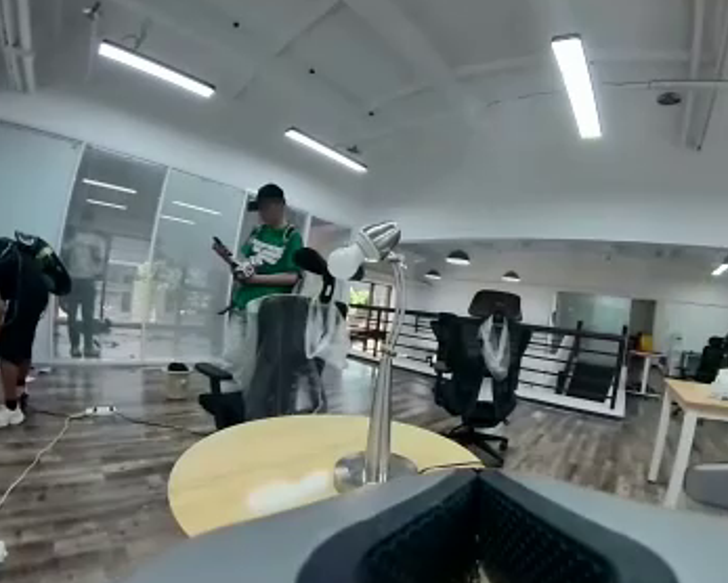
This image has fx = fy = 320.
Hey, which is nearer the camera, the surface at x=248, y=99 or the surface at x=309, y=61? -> The nearer one is the surface at x=309, y=61.
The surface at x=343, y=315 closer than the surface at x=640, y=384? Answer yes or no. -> yes
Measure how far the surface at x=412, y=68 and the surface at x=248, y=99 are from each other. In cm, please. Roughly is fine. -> Straight line: 231 cm.
